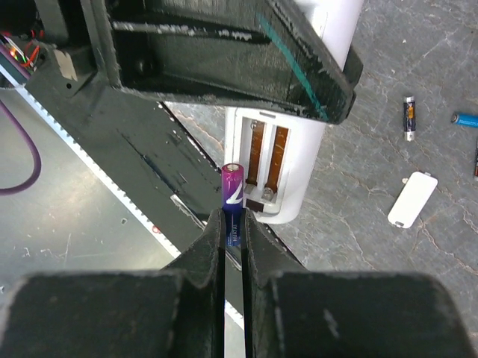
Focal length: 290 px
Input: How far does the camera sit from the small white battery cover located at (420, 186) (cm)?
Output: 30.0 centimeters
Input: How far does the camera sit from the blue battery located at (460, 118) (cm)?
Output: 26.8 centimeters
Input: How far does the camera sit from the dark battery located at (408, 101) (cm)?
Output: 27.0 centimeters
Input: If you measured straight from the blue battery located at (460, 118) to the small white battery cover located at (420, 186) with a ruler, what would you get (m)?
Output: 0.073 meters
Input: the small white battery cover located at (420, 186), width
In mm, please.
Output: 27 millimeters
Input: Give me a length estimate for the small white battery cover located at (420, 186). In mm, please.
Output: 63 millimeters
